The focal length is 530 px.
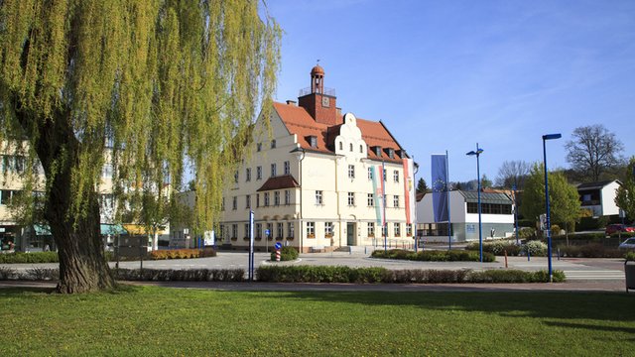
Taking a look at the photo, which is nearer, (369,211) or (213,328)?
(213,328)

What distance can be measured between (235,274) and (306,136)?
34.5m

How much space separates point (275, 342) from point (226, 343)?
0.71 meters

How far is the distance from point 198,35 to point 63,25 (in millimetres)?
2999

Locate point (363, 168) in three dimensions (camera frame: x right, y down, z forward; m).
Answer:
(4.99, -1.13, 57.38)

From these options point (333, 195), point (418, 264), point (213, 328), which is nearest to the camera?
point (213, 328)

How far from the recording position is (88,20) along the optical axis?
1043cm

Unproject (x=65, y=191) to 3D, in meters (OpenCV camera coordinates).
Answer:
(-5.82, 0.31, 12.27)

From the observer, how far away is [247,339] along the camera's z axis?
8.03m

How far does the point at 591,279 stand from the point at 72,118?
21045 millimetres

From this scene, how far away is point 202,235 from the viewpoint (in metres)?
13.8

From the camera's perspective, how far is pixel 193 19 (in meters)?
12.4

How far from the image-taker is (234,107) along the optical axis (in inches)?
512

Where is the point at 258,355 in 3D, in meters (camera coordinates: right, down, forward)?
(-0.79, 2.38, 7.13)

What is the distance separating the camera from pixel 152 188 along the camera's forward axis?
1234 centimetres

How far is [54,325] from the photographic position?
353 inches

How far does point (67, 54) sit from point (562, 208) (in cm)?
5440

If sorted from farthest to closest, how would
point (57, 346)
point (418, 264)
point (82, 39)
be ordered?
point (418, 264)
point (82, 39)
point (57, 346)

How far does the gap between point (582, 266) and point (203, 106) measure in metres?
27.0

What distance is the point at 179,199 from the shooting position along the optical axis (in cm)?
1261

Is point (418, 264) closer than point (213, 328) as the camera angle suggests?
No

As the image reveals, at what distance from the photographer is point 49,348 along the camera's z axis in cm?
739

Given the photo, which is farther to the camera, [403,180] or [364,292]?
[403,180]
